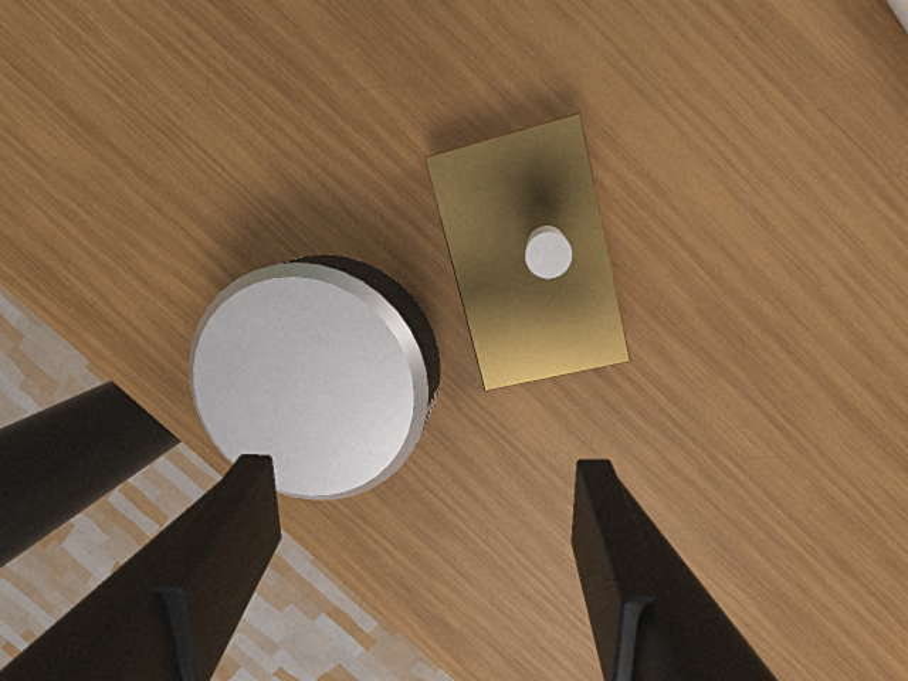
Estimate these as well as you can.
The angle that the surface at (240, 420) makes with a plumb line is 90°.
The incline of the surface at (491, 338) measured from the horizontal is 0°.
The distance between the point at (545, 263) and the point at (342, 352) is 3 inches.
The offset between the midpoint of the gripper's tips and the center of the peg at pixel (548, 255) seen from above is 2 inches.
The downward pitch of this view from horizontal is 74°.
